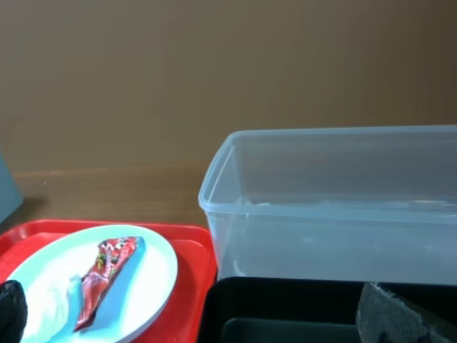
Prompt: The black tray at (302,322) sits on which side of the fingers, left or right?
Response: Right.

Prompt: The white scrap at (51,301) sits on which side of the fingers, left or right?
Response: Left.

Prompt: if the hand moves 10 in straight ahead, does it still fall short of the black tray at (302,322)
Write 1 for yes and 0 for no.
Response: 0

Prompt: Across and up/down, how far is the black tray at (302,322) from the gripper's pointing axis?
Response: Right by 0.094 m, down by 0.170 m.

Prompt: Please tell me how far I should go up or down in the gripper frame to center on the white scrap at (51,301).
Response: Down by 0.191 m.

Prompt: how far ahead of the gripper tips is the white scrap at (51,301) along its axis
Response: Around 0.187 m.

